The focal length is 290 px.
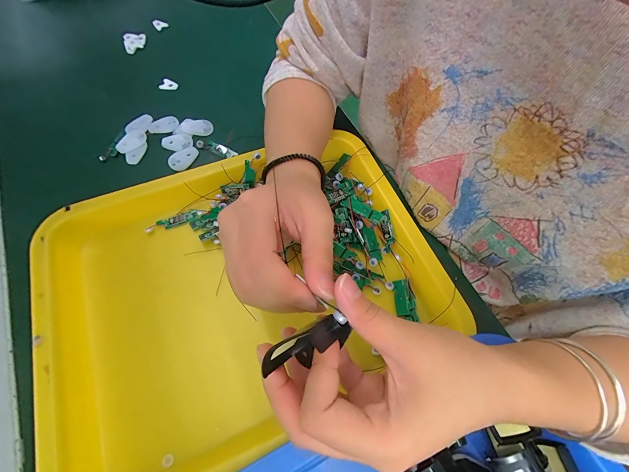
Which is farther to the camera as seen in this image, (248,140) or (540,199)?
(248,140)

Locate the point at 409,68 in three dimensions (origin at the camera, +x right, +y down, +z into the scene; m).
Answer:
(0.076, -0.134, 0.233)

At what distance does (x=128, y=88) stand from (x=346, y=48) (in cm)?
36.0

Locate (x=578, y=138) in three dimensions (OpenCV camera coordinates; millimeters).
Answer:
(158, -58, 174)

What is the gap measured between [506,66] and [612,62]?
0.173 feet

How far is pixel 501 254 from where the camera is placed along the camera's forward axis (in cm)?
25.3

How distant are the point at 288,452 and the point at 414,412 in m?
0.115

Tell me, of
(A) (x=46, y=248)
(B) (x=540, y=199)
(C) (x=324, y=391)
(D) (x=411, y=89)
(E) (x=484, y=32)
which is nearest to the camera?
(C) (x=324, y=391)

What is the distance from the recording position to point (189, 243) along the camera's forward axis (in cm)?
29.4

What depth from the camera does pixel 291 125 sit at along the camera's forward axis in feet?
0.918

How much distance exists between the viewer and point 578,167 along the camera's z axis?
181mm

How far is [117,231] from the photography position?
28.8cm

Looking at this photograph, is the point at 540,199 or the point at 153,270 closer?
the point at 540,199

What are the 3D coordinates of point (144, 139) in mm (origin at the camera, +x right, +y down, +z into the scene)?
(-203, -115, 347)

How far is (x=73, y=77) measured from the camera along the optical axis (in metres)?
0.386

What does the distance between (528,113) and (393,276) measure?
16.4 centimetres

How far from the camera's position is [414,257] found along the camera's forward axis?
27.3 cm

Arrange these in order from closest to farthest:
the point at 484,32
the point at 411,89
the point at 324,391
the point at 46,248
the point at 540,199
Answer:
the point at 324,391, the point at 484,32, the point at 540,199, the point at 411,89, the point at 46,248

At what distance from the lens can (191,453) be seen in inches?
8.72

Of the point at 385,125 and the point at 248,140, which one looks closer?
the point at 385,125

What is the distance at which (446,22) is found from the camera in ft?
0.629

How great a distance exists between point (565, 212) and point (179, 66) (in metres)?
0.494

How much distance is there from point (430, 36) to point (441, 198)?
0.430ft
